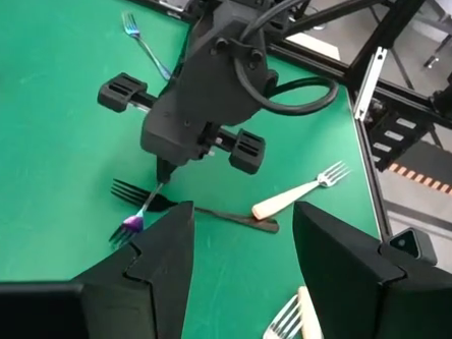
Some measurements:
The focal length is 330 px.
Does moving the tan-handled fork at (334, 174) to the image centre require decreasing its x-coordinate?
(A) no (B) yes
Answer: (B) yes
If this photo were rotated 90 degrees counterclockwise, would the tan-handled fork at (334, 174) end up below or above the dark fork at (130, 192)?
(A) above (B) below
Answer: (A) above
